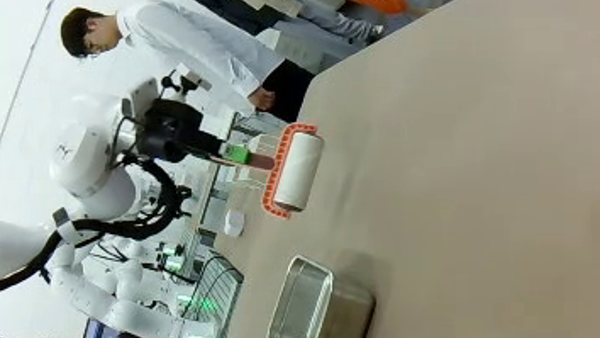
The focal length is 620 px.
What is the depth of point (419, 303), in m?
0.557
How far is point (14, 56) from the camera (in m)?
3.777
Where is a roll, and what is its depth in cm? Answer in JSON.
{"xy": [304, 158], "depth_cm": 82.7}
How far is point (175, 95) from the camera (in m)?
0.955
